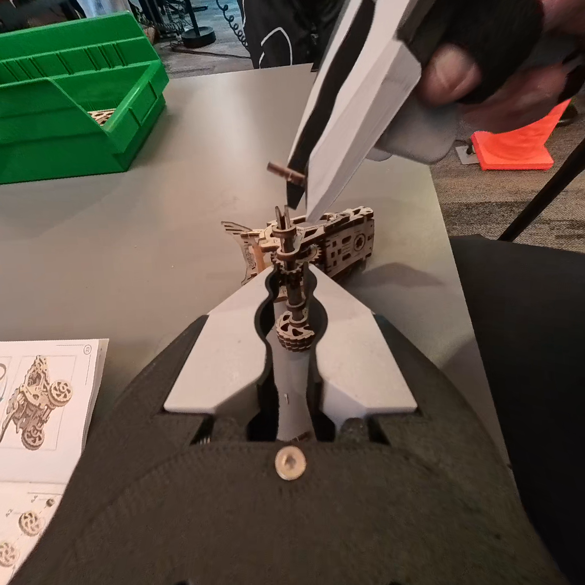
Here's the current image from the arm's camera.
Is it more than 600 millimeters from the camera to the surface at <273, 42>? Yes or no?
yes
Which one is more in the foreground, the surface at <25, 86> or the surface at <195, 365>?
The surface at <195, 365> is closer.
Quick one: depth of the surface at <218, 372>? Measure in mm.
Close to 72 millimeters.
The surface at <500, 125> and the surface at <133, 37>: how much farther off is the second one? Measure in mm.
215 millimeters, approximately.
